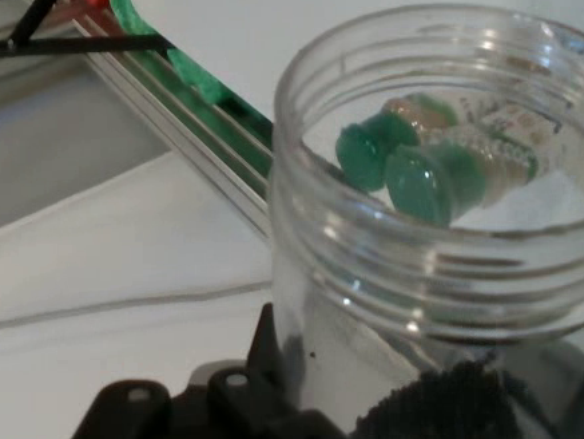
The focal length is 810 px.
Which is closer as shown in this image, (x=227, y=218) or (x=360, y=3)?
(x=360, y=3)

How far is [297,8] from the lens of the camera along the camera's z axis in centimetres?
53.6

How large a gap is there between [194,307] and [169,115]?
248 mm

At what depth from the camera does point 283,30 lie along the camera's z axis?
0.564 m

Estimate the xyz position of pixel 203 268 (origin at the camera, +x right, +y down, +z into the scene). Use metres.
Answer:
(-0.089, 0.049, 0.811)

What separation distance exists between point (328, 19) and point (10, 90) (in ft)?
2.257

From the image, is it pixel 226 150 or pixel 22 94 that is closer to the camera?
pixel 226 150

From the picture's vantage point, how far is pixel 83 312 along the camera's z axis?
779mm

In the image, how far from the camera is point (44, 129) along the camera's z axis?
101.0cm

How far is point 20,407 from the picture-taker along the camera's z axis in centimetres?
70.4

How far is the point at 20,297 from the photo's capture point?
800mm

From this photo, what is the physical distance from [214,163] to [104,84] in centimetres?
30.9

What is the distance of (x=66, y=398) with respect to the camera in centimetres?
70.9

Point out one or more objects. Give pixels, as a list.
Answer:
- jar (418, 166)

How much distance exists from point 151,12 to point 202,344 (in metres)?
0.316

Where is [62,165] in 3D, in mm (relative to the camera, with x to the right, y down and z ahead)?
(-274, -65, 953)

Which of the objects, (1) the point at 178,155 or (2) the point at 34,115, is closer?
(1) the point at 178,155

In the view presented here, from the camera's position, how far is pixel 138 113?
3.209 ft
